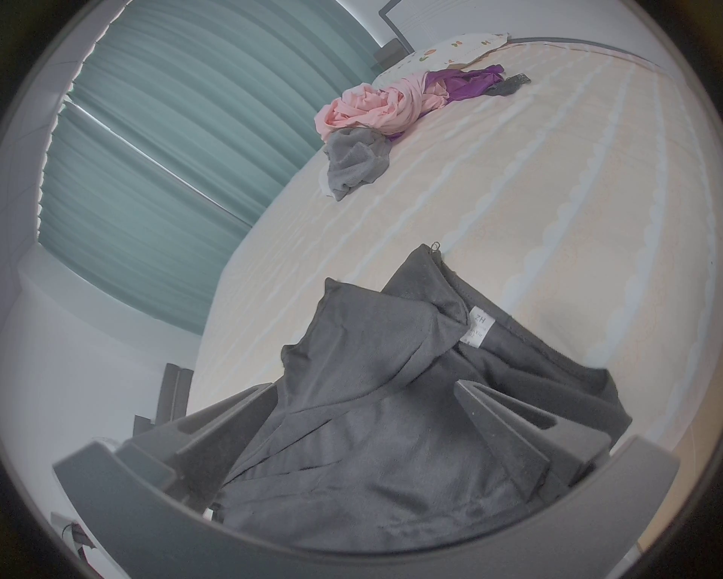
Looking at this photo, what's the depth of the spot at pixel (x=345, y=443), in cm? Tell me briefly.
The spot at pixel (x=345, y=443) sits 14.4 cm from the camera.
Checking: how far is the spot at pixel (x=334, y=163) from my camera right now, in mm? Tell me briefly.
The spot at pixel (x=334, y=163) sits 350 mm from the camera.
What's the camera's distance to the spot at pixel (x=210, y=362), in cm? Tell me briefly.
The depth of the spot at pixel (x=210, y=362) is 53.4 cm.
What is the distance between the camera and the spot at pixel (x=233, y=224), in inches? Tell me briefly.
Measured from the camera, the spot at pixel (x=233, y=224) is 54.0 in away.
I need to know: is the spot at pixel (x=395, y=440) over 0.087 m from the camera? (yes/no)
yes
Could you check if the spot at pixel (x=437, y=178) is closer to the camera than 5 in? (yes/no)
no
